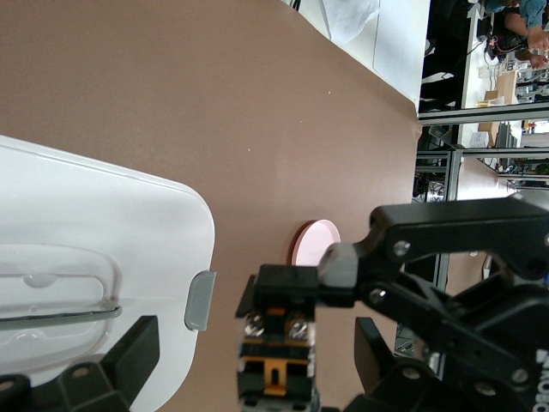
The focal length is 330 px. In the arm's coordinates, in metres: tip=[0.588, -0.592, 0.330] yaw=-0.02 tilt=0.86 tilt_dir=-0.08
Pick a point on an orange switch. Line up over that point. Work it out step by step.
Orange switch: at (277, 354)
Where the gripper would land: (256, 335)
Error right in the image ~ -0.008 m, ignoring height (the point only appears right of the landing spot because of the viewpoint)
Error up in the image ~ 0.002 m
Image right, in the arm's axes = (cos(yaw), sin(yaw)) = (cos(-0.02), sin(-0.02)) = (1.000, -0.020)
Image up, in the arm's axes = (-sin(yaw), cos(yaw)) = (0.020, 1.000)
Move = error right * image right + error up * image up = -0.008 * (1.000, -0.020) + 0.002 * (0.020, 1.000) = (-0.008, 0.002) m
Goal = tip + move = (0.588, -0.592) + (-0.008, 0.002) = (0.580, -0.590) m
Length of the move = sqrt((-0.008)**2 + 0.002**2) = 0.008 m
Already lined up (within 0.02 m)? 0.008 < 0.02, so yes
